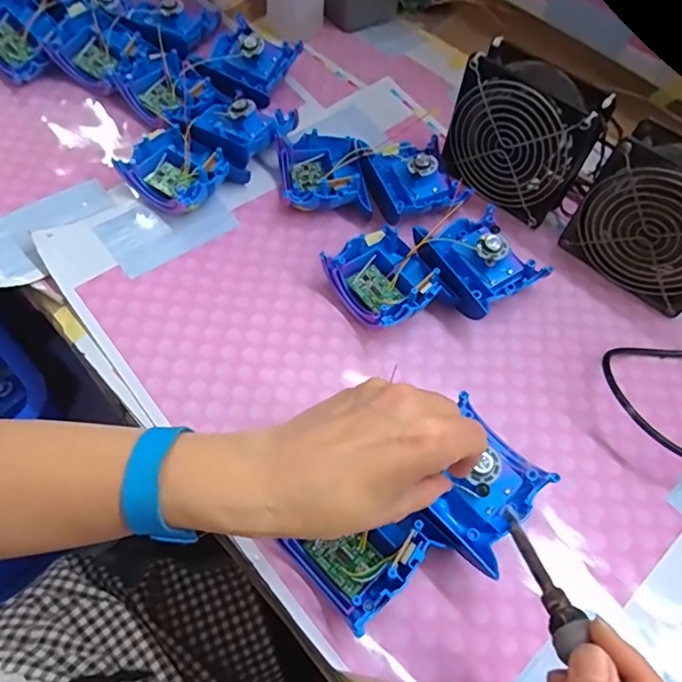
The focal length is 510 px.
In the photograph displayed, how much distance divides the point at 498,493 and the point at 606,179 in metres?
0.264

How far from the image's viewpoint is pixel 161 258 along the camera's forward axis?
17.28 inches

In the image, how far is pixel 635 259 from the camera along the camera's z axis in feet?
1.411

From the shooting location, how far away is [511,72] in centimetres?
42.3

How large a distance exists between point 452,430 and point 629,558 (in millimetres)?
199

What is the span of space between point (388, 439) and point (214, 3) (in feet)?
1.880

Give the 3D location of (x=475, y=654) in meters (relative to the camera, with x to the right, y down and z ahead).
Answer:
(0.080, 0.187, 0.305)

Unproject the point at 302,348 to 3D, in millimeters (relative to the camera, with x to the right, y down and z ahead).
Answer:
(-31, 6, 406)

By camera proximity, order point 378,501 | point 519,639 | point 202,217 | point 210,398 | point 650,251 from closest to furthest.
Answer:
1. point 378,501
2. point 519,639
3. point 210,398
4. point 650,251
5. point 202,217

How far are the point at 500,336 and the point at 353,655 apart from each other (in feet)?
0.849

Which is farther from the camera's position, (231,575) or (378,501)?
(231,575)

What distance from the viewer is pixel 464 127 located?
471 millimetres

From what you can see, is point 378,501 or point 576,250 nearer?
point 378,501

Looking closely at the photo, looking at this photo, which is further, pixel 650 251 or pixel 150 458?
pixel 650 251

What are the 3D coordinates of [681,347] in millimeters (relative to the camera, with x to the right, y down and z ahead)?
(282, 6, 425)

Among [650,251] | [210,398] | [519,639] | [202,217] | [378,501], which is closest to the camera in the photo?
[378,501]

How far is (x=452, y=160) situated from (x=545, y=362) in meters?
0.224

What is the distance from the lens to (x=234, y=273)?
438 mm

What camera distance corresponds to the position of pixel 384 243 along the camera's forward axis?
0.442 m

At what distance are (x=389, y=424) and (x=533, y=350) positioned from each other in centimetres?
22.9

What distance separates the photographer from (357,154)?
1.576 ft

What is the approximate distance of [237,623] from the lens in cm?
47.2

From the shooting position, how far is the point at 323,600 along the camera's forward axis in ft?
1.033
